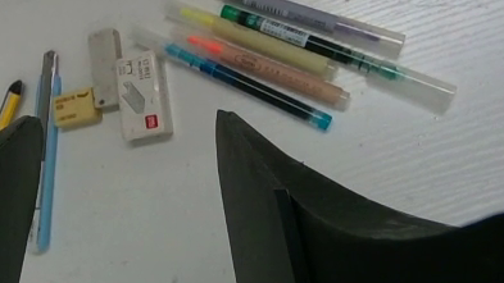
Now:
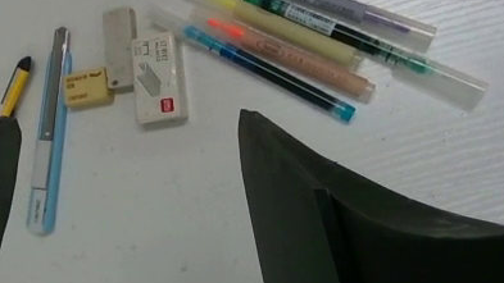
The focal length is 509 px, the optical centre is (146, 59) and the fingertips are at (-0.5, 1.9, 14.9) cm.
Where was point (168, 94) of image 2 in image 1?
[152, 111]
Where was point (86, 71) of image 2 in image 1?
[74, 91]
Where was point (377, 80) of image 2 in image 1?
[351, 88]
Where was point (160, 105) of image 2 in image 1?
[145, 122]
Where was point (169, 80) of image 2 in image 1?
[153, 97]
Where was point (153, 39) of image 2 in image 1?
[136, 58]
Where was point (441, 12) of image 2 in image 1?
[410, 19]
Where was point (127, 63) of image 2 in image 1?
[112, 82]
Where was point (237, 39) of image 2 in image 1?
[216, 54]
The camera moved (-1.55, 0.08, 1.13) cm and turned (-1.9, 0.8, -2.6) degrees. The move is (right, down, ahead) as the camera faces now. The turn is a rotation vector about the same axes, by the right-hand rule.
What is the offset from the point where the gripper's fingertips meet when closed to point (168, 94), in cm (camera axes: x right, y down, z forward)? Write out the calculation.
Same point in image 1: (152, 111)
Lens distortion: small
With the camera's turn undone = (152, 111) rotated by (1.9, -0.8, 2.6) degrees = (143, 94)
Shift in x = 143 − 168 = -25 px
Pixels from centre = 143 − 146 = -3 px
Depth = (focal length × move right − pixels from centre × move ahead) ÷ shift = (509 × (-1.55) − (-3) × 1.13) ÷ (-25) = (-788.95 − (-3.39)) ÷ (-25) = -785.56 ÷ (-25) = 31.4 cm
Right of the camera = (x − centre x) × depth ÷ focal length = (168 − 146) × 31.4 ÷ 509 = 1.4 cm
Down from the camera = (y − centre y) × depth ÷ focal length = (94 − 59) × 31.4 ÷ 509 = 2.2 cm
Offset = (right, down, depth) − fingertips = (1.4, 2.2, 31.4) − (-0.5, 1.9, 14.9) = (1.9, 0.3, 16.5) cm
Between the fingers? no
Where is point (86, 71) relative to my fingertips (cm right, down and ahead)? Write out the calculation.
Same point in image 1: (74, 91)
Lens distortion: small
With the camera's turn undone = (74, 91) rotated by (1.9, -0.8, 2.6) degrees = (66, 71)
Shift in x = 66 − 86 = -20 px
Pixels from centre = 66 − 146 = -80 px
Depth = (focal length × move right − pixels from centre × move ahead) ÷ shift = (509 × (-1.55) − (-80) × 1.13) ÷ (-20) = (-788.95 − (-90.4)) ÷ (-20) = -698.55 ÷ (-20) = 34.9 cm
Right of the camera = (x − centre x) × depth ÷ focal length = (86 − 146) × 34.9 ÷ 509 = -4.1 cm
Down from the camera = (y − centre y) × depth ÷ focal length = (71 − 59) × 34.9 ÷ 509 = 0.8 cm
Offset = (right, down, depth) − fingertips = (-4.1, 0.8, 34.9) − (-0.5, 1.9, 14.9) = (-3.6, -1.1, 20.0) cm
Between the fingers? no
